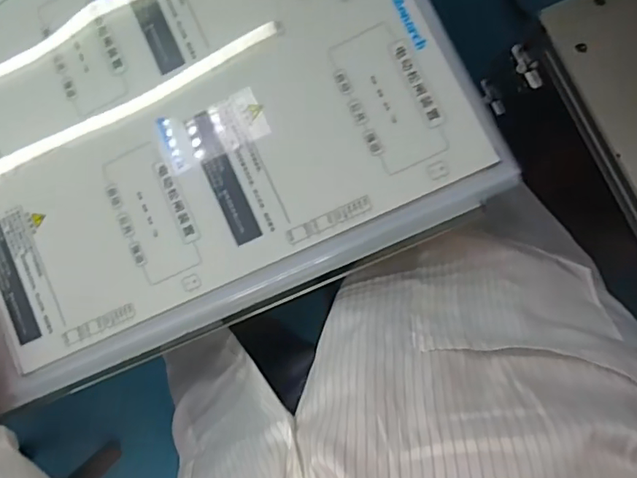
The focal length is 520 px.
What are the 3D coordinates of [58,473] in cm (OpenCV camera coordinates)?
(-61.6, 54.6, 120.8)

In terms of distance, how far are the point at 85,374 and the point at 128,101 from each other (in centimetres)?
20.3

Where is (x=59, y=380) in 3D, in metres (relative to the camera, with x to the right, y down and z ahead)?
(-0.195, 0.105, 0.378)

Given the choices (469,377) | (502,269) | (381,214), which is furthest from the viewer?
(502,269)

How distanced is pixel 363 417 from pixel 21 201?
0.921 ft

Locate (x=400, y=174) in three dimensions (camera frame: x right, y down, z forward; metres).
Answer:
(0.050, -0.044, 0.352)

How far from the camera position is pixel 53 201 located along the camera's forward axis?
36.6 centimetres

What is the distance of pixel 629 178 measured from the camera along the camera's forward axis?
65.2cm

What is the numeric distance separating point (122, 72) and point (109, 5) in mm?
53

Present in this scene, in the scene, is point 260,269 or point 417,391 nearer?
point 417,391

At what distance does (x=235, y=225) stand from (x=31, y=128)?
0.177 m

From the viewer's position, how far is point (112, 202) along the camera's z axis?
360mm

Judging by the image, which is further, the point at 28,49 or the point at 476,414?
the point at 28,49

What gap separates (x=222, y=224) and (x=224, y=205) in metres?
0.013

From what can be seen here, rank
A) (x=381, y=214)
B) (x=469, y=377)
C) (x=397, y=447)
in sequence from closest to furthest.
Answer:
(x=397, y=447) → (x=469, y=377) → (x=381, y=214)

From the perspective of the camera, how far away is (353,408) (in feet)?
0.997

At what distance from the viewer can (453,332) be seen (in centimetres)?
35.5

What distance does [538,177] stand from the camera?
895 millimetres

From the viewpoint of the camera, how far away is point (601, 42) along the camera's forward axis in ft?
2.092

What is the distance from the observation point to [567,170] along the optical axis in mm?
840

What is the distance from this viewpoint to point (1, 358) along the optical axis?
373 millimetres

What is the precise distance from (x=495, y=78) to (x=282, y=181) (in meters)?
0.677

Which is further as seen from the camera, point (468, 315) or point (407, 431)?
point (468, 315)
